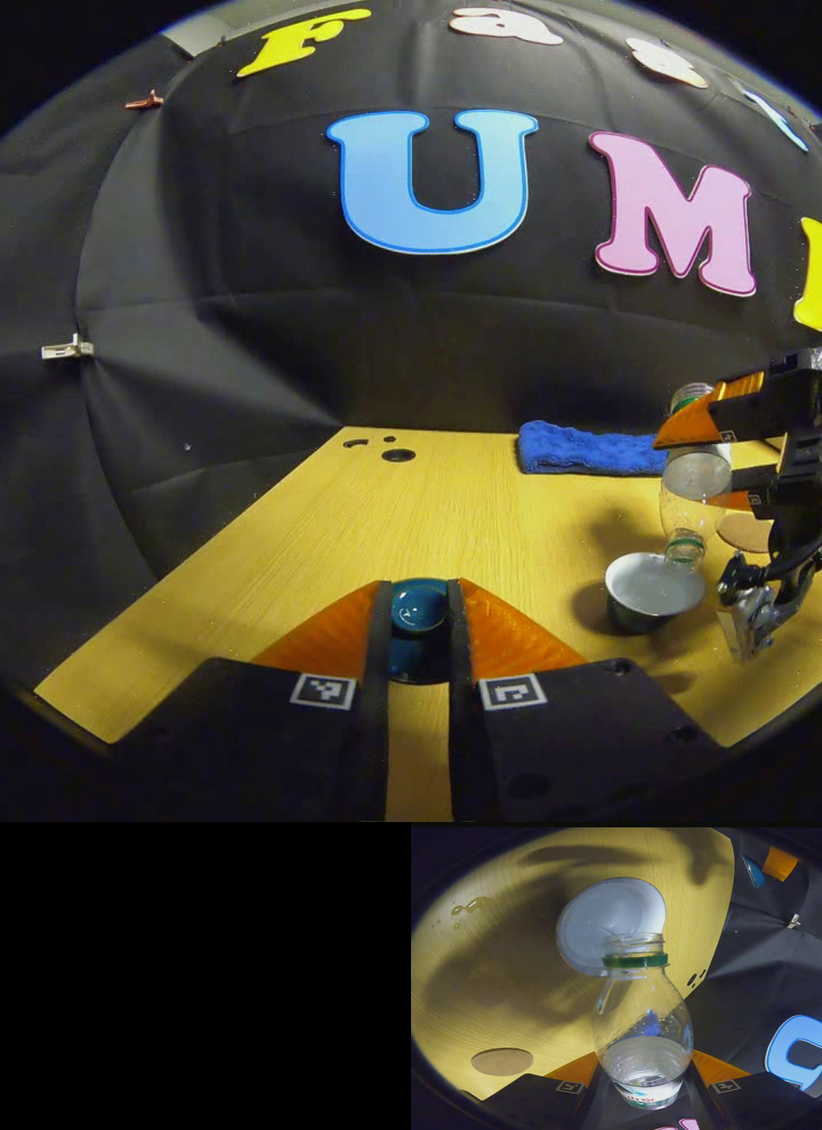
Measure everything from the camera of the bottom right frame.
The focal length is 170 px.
In three-dimensional space, how far apart are the spot at (567, 1083) and the spot at (773, 964)? Round it. -> 60 cm
What's the camera's distance to the spot at (567, 1083)? Round it. -> 7 cm
From the camera, how far is the spot at (697, 1089)? Round it. -> 7 cm
Which is at less depth: the spot at (632, 1024) or the spot at (773, 964)? -> the spot at (632, 1024)
Estimate how far from the lens the spot at (753, 960) is. Round it. -> 40 cm
Say the depth of the spot at (709, 1058). Round it. -> 9 cm
What distance is the spot at (679, 1079) from the camera at? Round it. -> 9 cm
